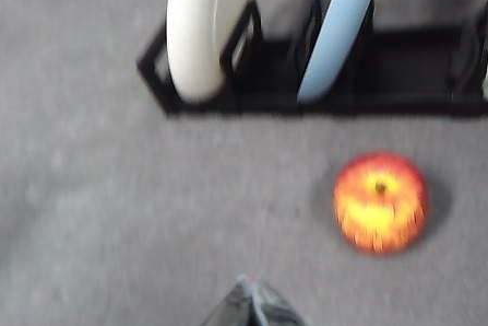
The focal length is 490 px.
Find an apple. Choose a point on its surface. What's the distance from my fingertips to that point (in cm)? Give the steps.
Where the fingertips would meet: at (251, 293), depth ~ 13.4 cm
Apple: at (380, 191), depth ~ 35.0 cm
Forward = object depth - fingertip depth = 35.0 - 13.4 = 21.6 cm
Right of the fingertips ~ 9.1 cm
Down from the fingertips ~ -3.1 cm
Straight-line distance = sqrt(forward**2 + right**2 + down**2) = sqrt(21.6**2 + 9.1**2 + (-3.1)**2) = 23.6 cm
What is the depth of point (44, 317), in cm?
45.0
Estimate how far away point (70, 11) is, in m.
0.805
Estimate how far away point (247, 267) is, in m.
0.417
